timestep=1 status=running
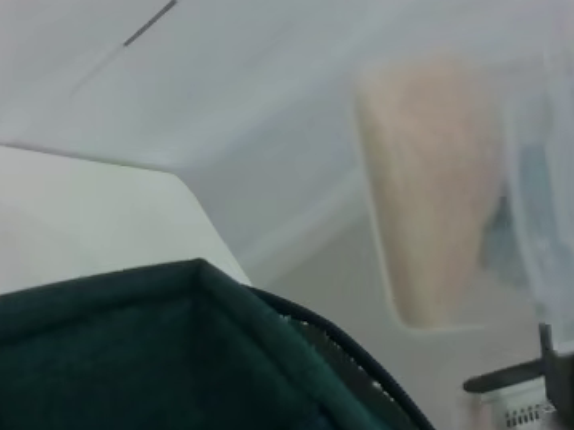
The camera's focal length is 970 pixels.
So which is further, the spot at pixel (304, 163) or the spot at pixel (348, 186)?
spot at pixel (348, 186)
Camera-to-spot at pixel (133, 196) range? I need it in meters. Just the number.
0.76
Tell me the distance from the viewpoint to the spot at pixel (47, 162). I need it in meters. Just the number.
0.66
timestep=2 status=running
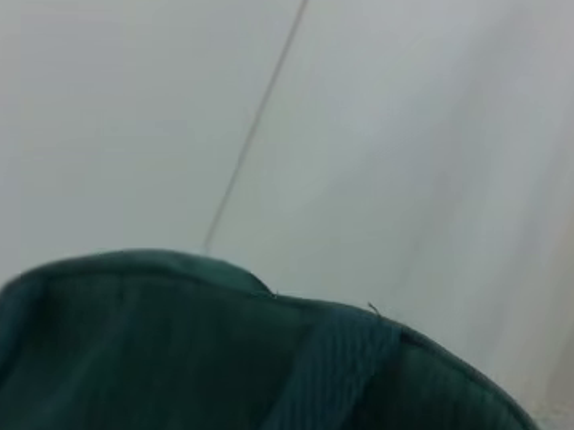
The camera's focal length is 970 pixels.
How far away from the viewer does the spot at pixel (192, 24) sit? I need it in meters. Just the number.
0.59
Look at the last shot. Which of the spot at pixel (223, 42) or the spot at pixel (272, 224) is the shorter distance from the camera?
spot at pixel (223, 42)
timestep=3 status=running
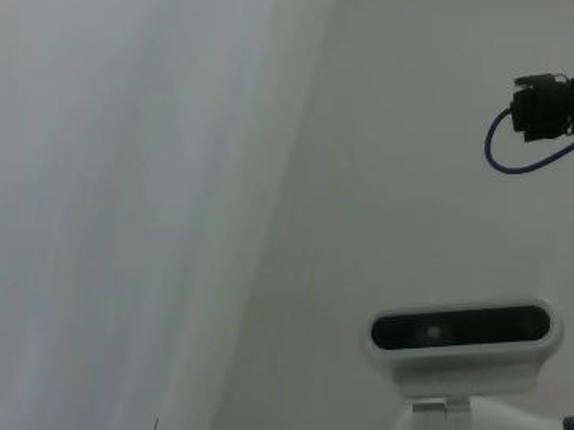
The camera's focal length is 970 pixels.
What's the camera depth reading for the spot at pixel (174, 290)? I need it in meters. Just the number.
1.30
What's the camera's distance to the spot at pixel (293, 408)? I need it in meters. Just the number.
1.72
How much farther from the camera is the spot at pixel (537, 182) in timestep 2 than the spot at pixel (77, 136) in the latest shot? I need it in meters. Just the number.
0.35
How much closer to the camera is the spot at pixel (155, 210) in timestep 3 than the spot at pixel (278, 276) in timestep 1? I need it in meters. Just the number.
0.56
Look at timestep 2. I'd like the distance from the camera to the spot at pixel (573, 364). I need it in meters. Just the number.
1.65
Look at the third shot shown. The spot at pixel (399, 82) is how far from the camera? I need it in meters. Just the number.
1.81
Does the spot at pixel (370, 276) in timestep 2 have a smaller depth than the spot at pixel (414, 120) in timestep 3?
Yes
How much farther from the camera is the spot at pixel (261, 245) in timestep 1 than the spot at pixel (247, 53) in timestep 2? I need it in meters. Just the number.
0.74
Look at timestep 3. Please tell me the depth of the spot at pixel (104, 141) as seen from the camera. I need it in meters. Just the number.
0.96
